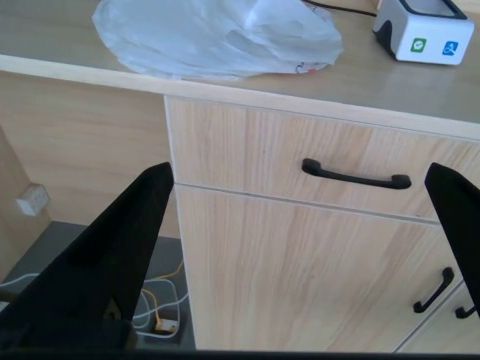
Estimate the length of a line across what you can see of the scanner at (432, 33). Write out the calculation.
True span ≈ 11.5 cm
Endpoints: (373, 33), (473, 33)
Apparent span = 473 − 373 = 100 px
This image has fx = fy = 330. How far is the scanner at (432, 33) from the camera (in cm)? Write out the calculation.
Depth = focal length × true span ÷ apparent span = 330 × 11.5 ÷ 100 = 38.0 cm
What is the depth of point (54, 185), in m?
1.255
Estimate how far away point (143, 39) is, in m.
0.345
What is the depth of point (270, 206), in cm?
39.4
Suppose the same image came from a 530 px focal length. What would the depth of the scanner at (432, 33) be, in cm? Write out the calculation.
Depth = focal length × true span ÷ apparent span = 530 × 11.5 ÷ 100 = 61.0 cm
